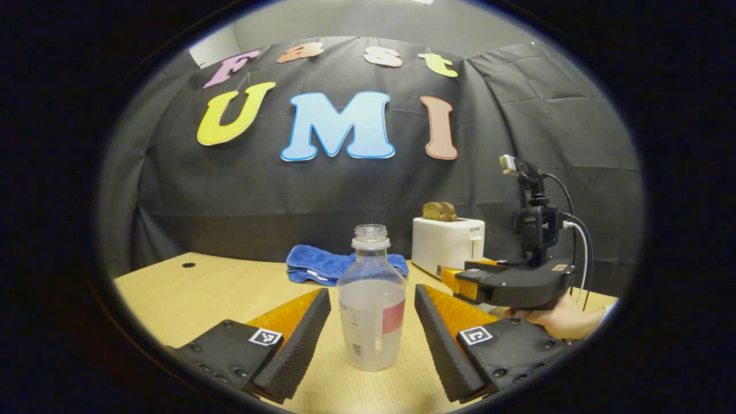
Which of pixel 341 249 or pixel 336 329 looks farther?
pixel 341 249

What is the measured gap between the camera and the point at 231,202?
52.5cm

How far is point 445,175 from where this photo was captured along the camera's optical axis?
0.612 m

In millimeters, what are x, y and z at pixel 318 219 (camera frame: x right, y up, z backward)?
(-159, -30, -569)

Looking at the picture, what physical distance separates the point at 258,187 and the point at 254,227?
157mm

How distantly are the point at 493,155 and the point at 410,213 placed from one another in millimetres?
488

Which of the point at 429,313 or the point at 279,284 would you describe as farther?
the point at 279,284

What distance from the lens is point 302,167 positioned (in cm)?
55.2

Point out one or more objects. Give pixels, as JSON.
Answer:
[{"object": "clear plastic water bottle", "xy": [371, 305]}]

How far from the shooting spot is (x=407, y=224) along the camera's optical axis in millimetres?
605

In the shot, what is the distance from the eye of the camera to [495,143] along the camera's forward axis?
622 mm

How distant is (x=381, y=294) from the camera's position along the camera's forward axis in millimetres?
131

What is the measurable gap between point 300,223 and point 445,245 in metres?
0.437

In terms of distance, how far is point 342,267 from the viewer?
47.7 centimetres

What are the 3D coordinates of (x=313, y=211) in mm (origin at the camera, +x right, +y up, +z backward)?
(-175, 1, -566)

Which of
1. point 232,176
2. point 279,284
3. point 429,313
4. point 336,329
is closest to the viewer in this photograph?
point 429,313

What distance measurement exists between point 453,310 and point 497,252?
758 millimetres

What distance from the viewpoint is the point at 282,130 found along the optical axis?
1.753 ft
